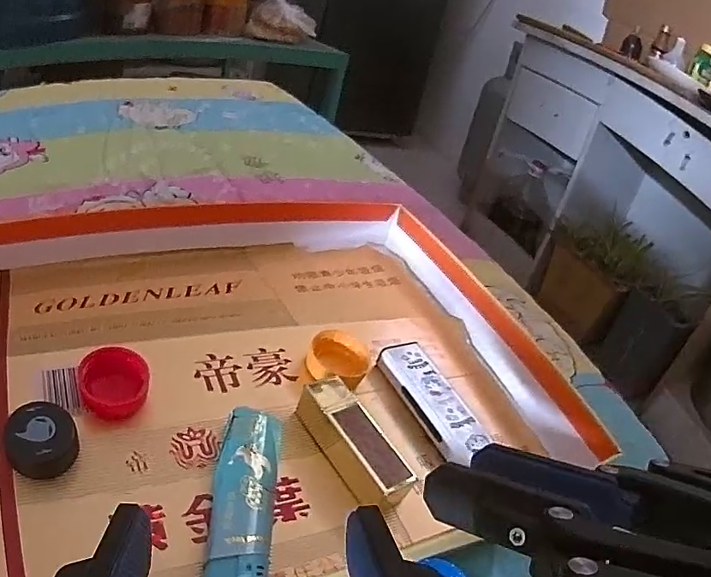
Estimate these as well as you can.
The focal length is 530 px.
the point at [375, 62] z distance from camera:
2143 millimeters
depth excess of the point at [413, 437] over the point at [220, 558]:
88 millimeters
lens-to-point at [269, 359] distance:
249 millimeters
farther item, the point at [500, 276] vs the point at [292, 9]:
the point at [292, 9]
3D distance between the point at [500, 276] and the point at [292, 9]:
916 millimeters
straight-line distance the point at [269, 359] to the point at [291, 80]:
2219 millimeters
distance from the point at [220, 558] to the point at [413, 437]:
114 millimeters
